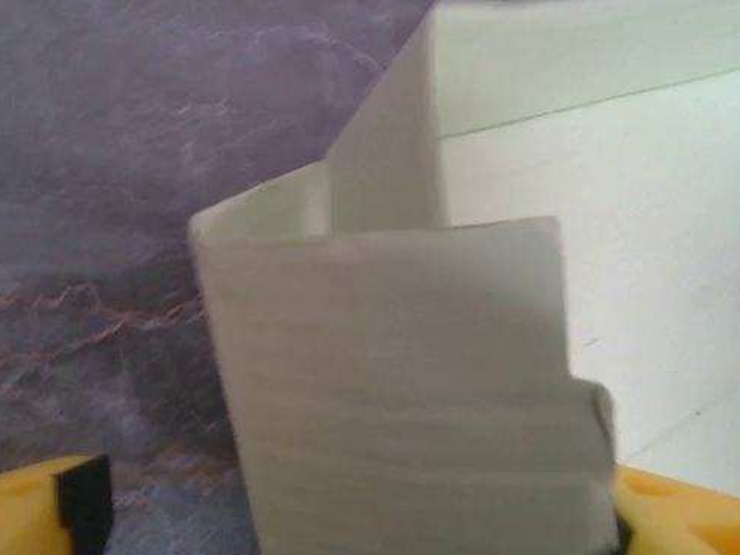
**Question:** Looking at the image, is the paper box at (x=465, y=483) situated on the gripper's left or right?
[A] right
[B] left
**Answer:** A

